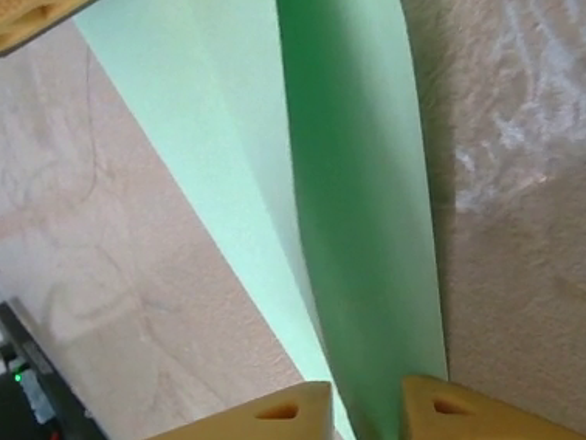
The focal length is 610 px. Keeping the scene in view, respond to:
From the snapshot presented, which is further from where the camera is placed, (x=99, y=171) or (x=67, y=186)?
(x=67, y=186)

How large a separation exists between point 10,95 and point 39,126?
0.027 metres

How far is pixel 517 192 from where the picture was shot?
0.206 feet

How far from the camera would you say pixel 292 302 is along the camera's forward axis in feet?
0.364

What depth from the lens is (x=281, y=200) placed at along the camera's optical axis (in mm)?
98

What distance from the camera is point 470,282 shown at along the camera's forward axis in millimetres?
74

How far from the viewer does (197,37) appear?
0.098m

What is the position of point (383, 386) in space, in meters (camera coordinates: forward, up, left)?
(0.088, -0.024, -0.013)

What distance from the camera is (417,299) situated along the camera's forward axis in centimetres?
7.8

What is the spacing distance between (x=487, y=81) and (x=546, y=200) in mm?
14

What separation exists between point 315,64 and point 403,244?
2.5 centimetres

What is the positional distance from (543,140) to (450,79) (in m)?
0.013

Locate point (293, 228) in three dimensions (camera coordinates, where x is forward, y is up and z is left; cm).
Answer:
(9.8, -0.1, 0.0)

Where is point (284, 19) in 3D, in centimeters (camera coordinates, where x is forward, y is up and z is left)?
(7.5, 2.5, 0.1)

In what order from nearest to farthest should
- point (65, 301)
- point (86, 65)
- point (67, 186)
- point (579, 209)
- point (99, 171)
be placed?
point (579, 209), point (86, 65), point (99, 171), point (67, 186), point (65, 301)

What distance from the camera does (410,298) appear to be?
7.8 cm

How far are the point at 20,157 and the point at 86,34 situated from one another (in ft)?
0.435

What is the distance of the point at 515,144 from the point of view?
0.061m

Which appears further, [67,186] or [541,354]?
[67,186]

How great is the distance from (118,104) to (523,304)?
11.0 centimetres

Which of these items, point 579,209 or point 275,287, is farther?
point 275,287

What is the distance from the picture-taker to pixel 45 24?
10.7cm

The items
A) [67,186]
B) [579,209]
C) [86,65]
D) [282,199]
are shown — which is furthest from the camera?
[67,186]
